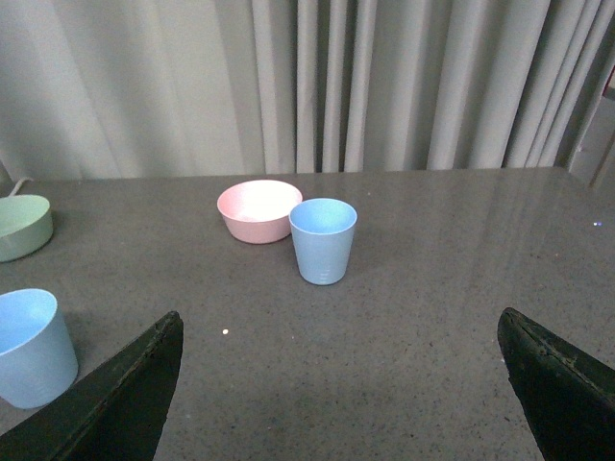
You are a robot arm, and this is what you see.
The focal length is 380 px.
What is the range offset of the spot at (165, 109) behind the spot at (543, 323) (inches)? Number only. 10.0
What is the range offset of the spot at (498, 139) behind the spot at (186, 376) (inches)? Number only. 13.1
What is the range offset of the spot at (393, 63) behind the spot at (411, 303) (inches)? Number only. 7.8
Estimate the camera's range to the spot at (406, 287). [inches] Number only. 17.7
